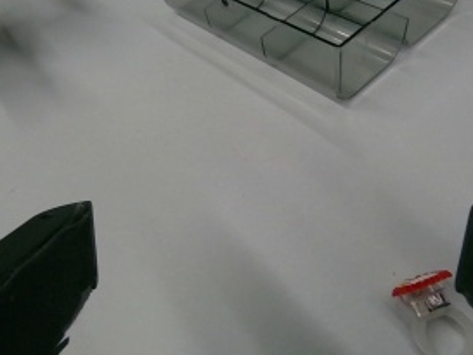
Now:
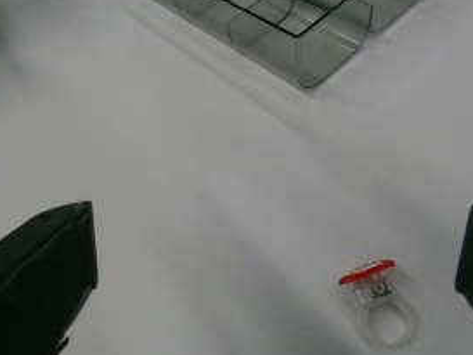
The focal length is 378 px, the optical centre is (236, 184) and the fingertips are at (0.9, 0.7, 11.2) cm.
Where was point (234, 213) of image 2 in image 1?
[273, 224]
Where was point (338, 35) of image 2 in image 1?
[373, 48]
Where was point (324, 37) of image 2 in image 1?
[360, 49]
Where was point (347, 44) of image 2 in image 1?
[381, 56]
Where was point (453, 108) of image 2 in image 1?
out of view
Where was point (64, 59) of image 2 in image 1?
[94, 73]
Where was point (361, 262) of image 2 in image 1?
[413, 273]
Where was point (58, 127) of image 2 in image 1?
[88, 139]
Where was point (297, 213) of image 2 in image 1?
[340, 224]
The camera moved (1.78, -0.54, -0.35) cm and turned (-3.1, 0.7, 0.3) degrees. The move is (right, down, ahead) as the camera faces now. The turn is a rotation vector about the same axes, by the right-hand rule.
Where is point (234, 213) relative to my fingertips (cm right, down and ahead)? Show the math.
In image 1: (273, 224)
Lens distortion: small
With the camera's turn undone = (273, 224) rotated by (3.1, -0.7, -0.3) degrees = (268, 203)
Parallax in x = 268 - 234 = 34 px
Pixels from centre = 268 - 236 = 32 px
Depth = (focal length * move right - pixels from centre * move ahead) / parallax = (378 * 1.78 - 32 * (-0.35)) / 34 = (672.84 - (-11.2)) / 34 = 684.04 / 34 = 20.1 cm
Right of the camera = (x - centre x) * depth / focal length = (234 - 236) * 20.1 / 378 = -0.1 cm
Down from the camera = (y - centre y) * depth / focal length = (213 - 184) * 20.1 / 378 = 1.5 cm
Offset = (right, down, depth) - fingertips = (-0.1, 1.5, 20.1) - (0.9, 0.7, 11.2) = (-1.0, 0.8, 8.9) cm
Between the fingers? no
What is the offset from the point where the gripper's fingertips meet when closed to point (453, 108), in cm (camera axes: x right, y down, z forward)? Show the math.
In image 1: out of view, so can't triangulate
Depth by eye ≈ 19.9 cm
Right of the camera = (x - centre x) * depth / focal length = (453 - 236) * 19.9 / 378 = 11.4 cm
Down from the camera = (y - centre y) * depth / focal length = (108 - 184) * 19.9 / 378 = -4.0 cm
Offset = (right, down, depth) - fingertips = (11.4, -4.0, 19.9) - (0.9, 0.7, 11.2) = (10.5, -4.7, 8.7) cm
Between the fingers? no
